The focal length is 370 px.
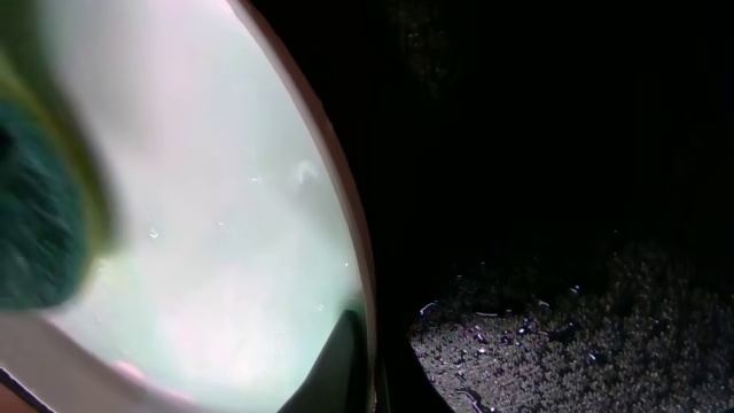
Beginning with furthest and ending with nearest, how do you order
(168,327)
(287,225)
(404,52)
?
(168,327)
(287,225)
(404,52)

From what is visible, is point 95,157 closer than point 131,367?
Yes

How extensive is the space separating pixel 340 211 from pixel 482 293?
0.036 metres

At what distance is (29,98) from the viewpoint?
0.103m

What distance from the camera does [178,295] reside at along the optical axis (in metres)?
0.121

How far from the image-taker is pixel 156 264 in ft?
0.388

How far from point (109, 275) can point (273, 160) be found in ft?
0.287

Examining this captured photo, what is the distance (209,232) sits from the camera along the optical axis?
0.104 m

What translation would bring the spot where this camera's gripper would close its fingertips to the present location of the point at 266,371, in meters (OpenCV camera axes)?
(-0.031, 0.018, 0.024)

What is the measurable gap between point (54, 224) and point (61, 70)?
5.4cm

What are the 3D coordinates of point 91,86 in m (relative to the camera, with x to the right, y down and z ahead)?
(-0.070, -0.030, 0.094)

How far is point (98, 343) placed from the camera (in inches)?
5.77

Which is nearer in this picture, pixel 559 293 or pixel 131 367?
pixel 559 293

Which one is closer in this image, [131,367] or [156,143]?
[156,143]

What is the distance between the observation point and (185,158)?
0.314 ft

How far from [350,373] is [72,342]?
0.479ft

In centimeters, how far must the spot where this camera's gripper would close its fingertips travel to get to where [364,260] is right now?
2.4

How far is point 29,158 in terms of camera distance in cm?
11.0

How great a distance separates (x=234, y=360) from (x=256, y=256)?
0.148 ft

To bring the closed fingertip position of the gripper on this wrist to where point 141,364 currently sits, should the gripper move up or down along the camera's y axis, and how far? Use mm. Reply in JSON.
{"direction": "down", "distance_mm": 27}

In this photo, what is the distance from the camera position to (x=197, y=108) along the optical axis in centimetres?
8.8

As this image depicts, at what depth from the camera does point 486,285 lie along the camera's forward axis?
8.0 centimetres

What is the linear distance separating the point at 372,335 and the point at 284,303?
3.4 centimetres

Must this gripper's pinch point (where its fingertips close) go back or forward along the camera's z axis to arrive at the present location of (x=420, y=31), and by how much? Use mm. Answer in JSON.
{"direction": "back", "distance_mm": 26}

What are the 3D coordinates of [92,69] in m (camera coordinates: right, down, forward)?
(-0.067, -0.034, 0.091)

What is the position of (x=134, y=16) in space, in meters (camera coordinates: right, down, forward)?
(-0.052, -0.042, 0.083)

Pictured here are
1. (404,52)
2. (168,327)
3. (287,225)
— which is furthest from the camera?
(168,327)
